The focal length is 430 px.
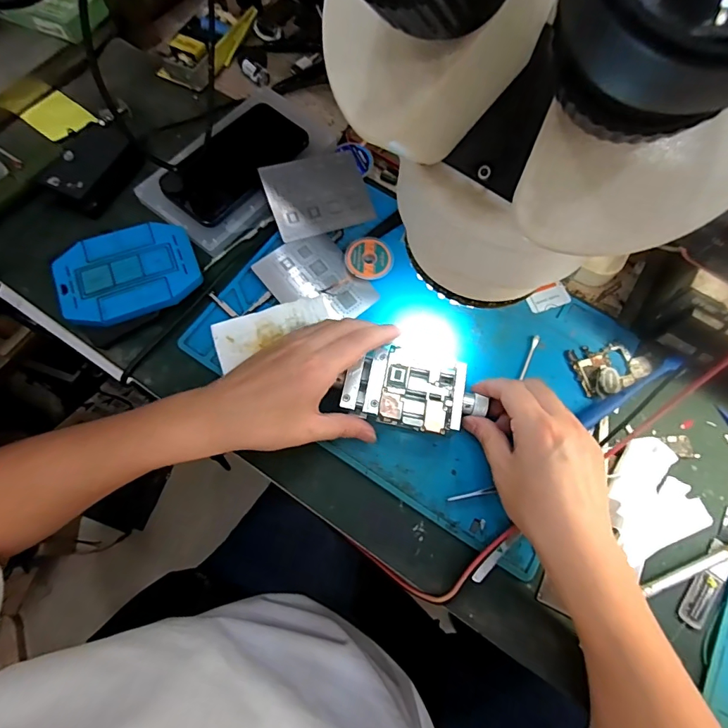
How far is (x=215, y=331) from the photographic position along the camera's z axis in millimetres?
383

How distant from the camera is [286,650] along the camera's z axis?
0.356 metres

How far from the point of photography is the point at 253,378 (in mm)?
304

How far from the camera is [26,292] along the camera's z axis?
15.59 inches

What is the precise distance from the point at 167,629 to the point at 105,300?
267 millimetres

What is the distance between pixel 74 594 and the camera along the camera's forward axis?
94.1cm

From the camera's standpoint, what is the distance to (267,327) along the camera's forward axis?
0.387 metres

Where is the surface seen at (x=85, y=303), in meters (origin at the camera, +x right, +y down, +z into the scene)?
(-0.239, -0.052, 0.371)

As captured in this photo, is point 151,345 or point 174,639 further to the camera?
point 151,345

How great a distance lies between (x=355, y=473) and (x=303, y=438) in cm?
5.8

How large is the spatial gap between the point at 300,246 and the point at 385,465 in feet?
0.724

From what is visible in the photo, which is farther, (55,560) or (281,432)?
(55,560)

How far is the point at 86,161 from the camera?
40.8 cm

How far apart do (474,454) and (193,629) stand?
0.258 meters

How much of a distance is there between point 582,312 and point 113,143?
1.565 feet

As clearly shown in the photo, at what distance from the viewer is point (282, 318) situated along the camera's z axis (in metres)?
0.389

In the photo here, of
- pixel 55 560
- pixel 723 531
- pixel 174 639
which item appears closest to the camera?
pixel 174 639

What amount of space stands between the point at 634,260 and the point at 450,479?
0.961 feet

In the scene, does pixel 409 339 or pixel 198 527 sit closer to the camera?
pixel 409 339

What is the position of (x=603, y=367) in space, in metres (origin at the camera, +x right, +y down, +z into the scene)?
(0.212, 0.003, 0.384)

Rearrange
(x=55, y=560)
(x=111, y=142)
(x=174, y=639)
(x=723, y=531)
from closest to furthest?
(x=174, y=639) → (x=723, y=531) → (x=111, y=142) → (x=55, y=560)

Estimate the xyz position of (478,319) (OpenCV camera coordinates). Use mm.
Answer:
(106, -42, 403)

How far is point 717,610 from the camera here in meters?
0.324
